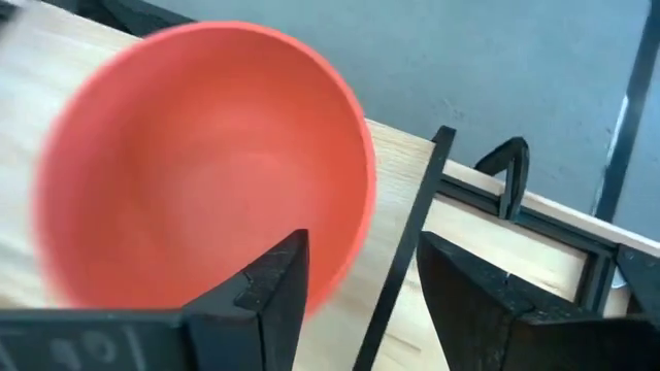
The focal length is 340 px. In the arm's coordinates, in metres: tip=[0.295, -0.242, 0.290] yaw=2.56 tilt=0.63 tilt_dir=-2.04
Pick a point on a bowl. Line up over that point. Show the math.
Bowl: pixel (207, 158)
Where the gripper would land: (365, 262)
Offset right in the picture ≈ -0.093 m
Offset up in the picture ≈ 0.058 m
Picture right, in the arm's axes = (cos(yaw), sin(yaw)) = (cos(2.56), sin(2.56)) = (-0.836, 0.549)
Picture up, in the arm's axes = (-sin(yaw), cos(yaw)) = (-0.549, -0.836)
Move = offset right × picture right + offset up × picture up = -0.093 × (-0.836, 0.549) + 0.058 × (-0.549, -0.836) = (0.046, -0.100) m
New position = tip + move = (0.295, -0.242) + (0.046, -0.100) = (0.341, -0.342) m
Distance to move = √(0.046² + (-0.100)²) = 0.110 m
Already lined up (within 0.02 m)? 0.110 ≥ 0.02, so no
